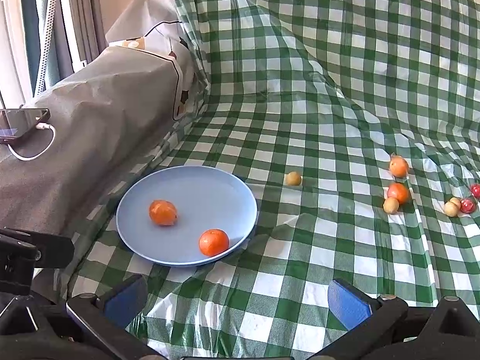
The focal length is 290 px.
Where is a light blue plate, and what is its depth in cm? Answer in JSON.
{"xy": [209, 198], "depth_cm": 43.1}
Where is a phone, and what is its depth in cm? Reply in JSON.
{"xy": [2, 125], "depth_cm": 29.6}
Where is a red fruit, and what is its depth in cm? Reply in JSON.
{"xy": [469, 205], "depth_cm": 41.5}
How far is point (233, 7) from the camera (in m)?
0.589
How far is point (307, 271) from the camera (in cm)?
34.8
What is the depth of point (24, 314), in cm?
6.9
